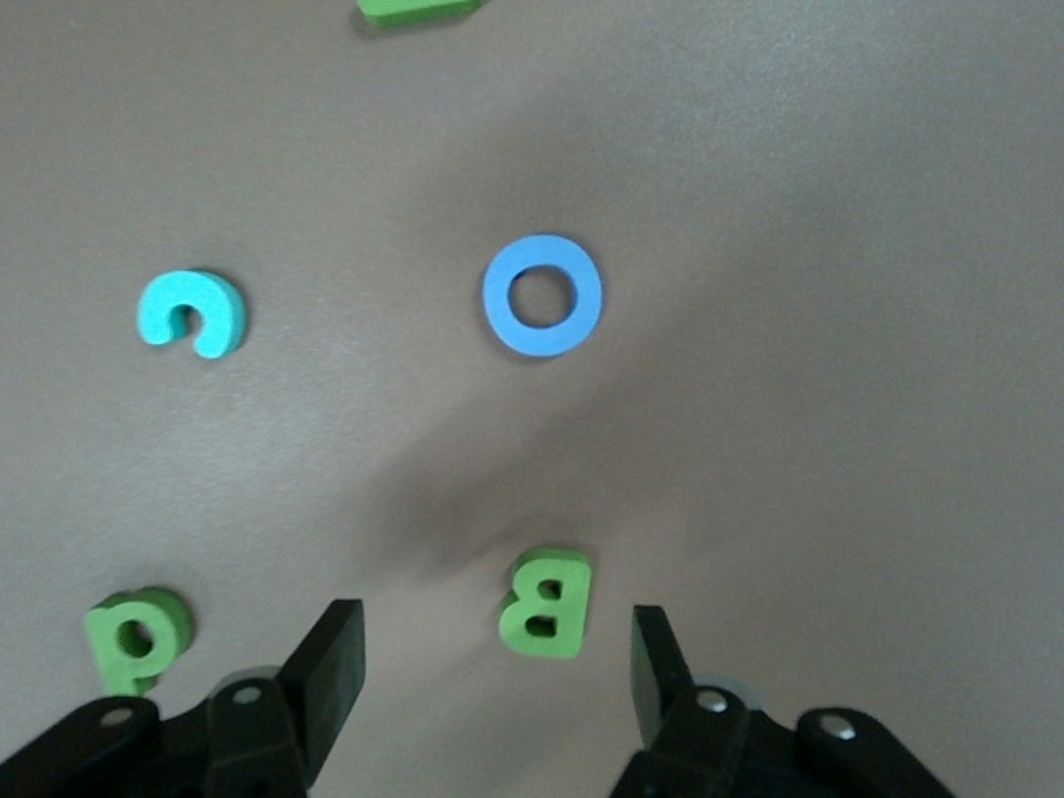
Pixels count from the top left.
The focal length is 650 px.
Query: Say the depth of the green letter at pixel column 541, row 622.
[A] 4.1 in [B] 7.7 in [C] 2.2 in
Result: [B] 7.7 in
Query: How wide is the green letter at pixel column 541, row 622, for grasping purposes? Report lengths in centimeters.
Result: 2.3 cm.
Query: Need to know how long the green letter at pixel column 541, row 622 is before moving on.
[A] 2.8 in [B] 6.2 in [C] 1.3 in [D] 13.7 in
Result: [C] 1.3 in
